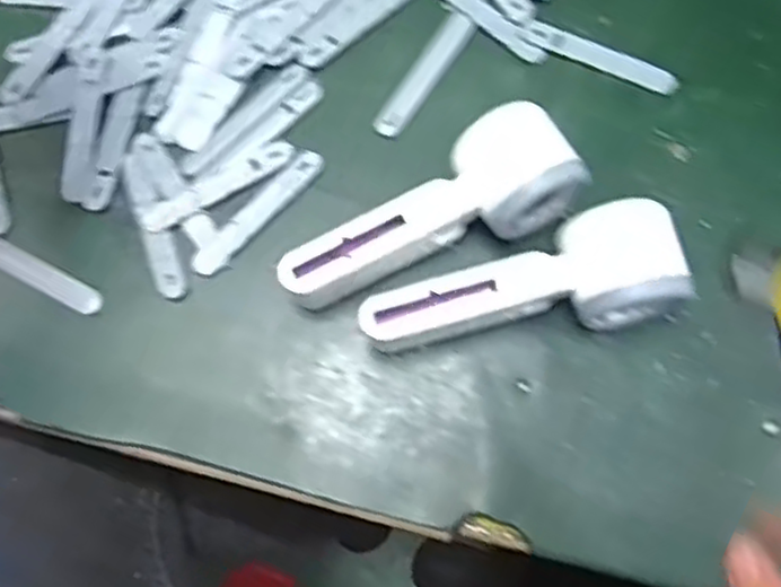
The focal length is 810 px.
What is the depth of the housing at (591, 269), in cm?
42.9
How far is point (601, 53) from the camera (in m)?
0.49
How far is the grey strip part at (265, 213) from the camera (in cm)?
46.5
